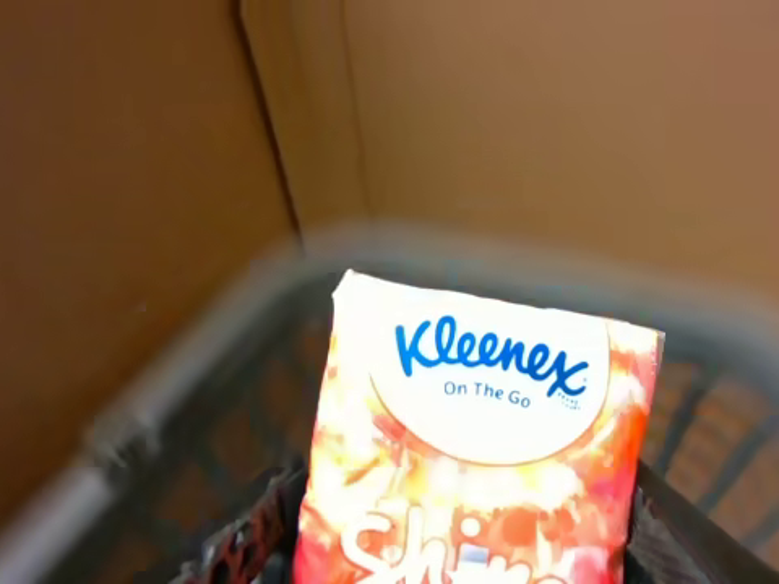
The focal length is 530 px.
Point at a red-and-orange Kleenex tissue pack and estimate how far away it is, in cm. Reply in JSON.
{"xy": [482, 438], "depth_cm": 7.7}
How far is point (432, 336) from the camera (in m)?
0.081
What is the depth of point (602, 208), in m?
0.493
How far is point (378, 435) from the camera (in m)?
0.078
